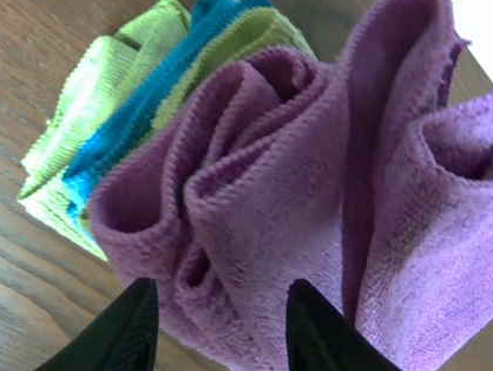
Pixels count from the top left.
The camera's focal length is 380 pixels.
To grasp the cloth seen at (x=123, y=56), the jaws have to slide left.
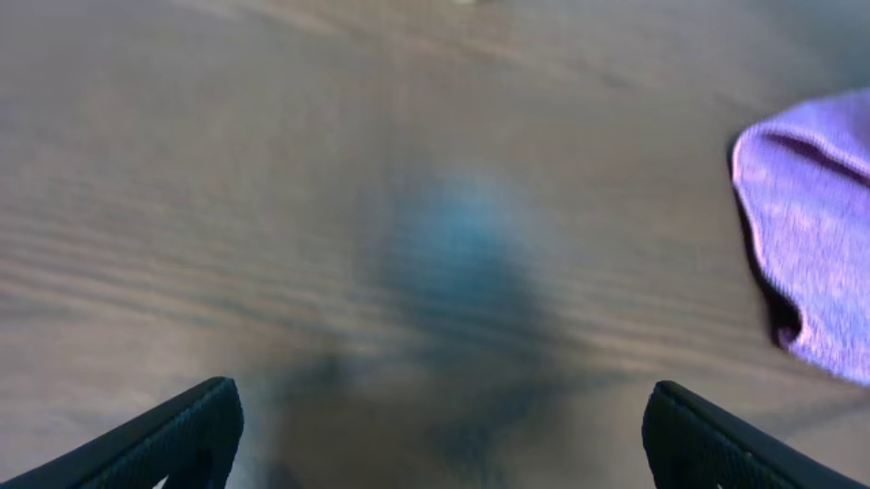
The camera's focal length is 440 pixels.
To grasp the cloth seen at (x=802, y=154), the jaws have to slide right.
